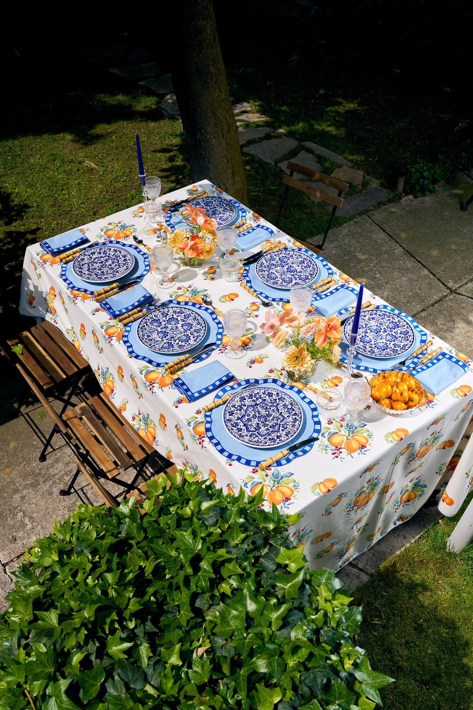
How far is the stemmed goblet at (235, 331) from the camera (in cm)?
292.6
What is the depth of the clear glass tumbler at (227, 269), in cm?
336.1
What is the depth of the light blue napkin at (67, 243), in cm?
377.0
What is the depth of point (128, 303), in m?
3.27
